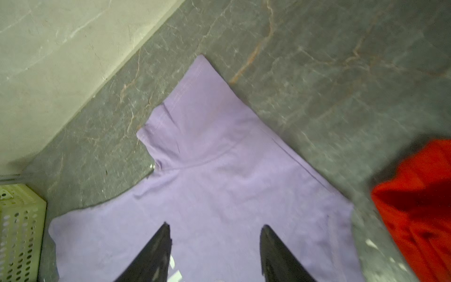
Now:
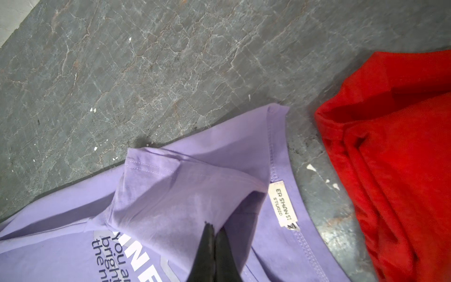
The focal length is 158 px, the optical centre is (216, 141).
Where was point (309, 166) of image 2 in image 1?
[368, 242]
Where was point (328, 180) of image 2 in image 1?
[392, 260]
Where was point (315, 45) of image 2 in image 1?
[364, 125]
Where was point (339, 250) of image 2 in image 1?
out of view
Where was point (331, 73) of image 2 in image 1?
[384, 152]
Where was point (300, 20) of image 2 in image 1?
[345, 102]
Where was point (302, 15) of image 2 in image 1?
[347, 98]
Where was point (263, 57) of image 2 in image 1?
[310, 132]
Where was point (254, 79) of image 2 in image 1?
[303, 151]
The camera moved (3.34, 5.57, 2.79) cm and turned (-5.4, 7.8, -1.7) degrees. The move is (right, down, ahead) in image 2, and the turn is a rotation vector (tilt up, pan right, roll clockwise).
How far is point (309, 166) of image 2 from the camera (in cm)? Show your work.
In image 1: (368, 242)
Lens distortion: small, but non-square pixels can throw off triangulation
Depth by eye ~ 14.7 cm
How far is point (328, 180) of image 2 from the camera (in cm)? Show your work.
In image 1: (392, 260)
Lens distortion: small, but non-square pixels can throw off triangulation
Depth by eye ~ 14.2 cm
